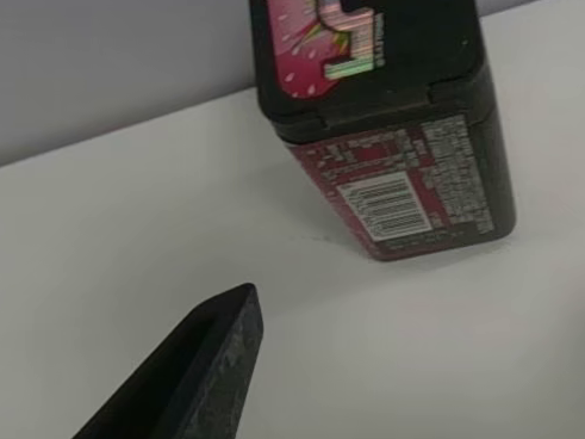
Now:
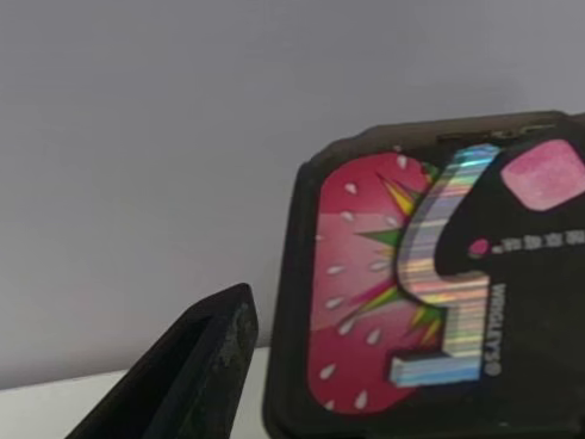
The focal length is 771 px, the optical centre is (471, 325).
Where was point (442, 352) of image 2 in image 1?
[351, 57]
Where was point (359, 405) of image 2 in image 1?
[310, 92]
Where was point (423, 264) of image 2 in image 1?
[334, 7]
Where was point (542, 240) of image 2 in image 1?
out of view
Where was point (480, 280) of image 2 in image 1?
[368, 13]
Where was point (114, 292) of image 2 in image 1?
[115, 60]
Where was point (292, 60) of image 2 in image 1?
out of view
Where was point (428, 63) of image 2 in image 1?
out of view
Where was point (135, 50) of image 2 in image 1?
out of view
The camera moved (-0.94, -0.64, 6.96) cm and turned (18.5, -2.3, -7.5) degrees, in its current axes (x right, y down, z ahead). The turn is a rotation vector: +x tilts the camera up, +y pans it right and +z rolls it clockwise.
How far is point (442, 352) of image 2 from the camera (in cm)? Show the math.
Same point in image 1: (351, 57)
Lens distortion: small
With the camera's turn undone = (351, 57) rotated by (-18.5, 2.3, 7.5) degrees = (407, 306)
Shift in y = 306 − 352 = -46 px
Pixels from centre = 306 − 325 = -19 px
Depth = (focal length × move down − pixels from centre × move ahead) / shift = (771 × (-0.64) − (-19) × 6.96) / (-46) = (-493.44 − (-132.24)) / (-46) = -361.2 / (-46) = 7.9 cm
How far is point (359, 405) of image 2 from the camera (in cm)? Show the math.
Same point in image 1: (310, 92)
Lens distortion: small
With the camera's turn undone = (310, 92) rotated by (-18.5, 2.3, 7.5) degrees = (363, 332)
Shift in y = 332 − 405 = -73 px
Pixels from centre = 332 − 325 = 7 px
Depth = (focal length × move down − pixels from centre × move ahead) / shift = (771 × (-0.64) − 7 × 6.96) / (-73) = (-493.44 − 48.72) / (-73) = -542.16 / (-73) = 7.4 cm
